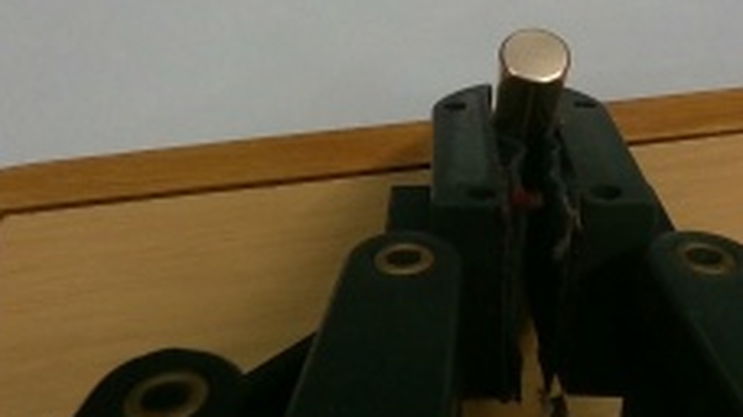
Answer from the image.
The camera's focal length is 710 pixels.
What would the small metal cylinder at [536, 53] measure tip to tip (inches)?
0.5 inches
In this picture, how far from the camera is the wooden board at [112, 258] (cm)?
10.8 centimeters
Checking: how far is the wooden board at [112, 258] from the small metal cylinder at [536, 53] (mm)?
72 millimeters
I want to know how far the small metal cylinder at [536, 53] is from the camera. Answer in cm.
8.6 centimeters
